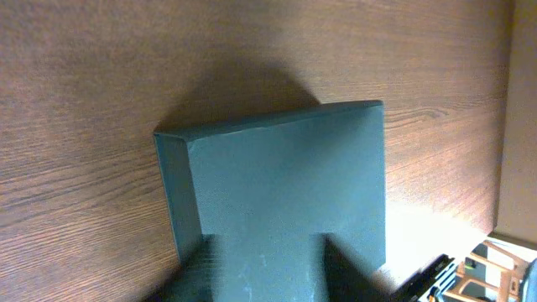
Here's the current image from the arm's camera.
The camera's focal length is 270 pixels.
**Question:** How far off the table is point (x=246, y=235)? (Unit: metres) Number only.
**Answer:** 0.086

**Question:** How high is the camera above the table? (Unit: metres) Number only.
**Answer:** 0.244

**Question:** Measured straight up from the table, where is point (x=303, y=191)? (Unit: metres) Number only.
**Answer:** 0.086

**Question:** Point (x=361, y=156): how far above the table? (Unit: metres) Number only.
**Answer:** 0.085

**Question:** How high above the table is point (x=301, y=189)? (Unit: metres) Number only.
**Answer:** 0.086

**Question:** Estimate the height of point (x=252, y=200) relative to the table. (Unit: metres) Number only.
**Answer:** 0.086

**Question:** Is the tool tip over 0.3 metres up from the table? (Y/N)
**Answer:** N

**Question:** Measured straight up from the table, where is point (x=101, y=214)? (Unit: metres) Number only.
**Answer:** 0.000

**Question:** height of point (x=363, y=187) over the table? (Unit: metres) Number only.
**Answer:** 0.086

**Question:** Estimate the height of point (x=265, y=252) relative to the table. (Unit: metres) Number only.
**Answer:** 0.086

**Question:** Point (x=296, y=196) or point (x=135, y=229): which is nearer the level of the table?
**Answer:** point (x=135, y=229)

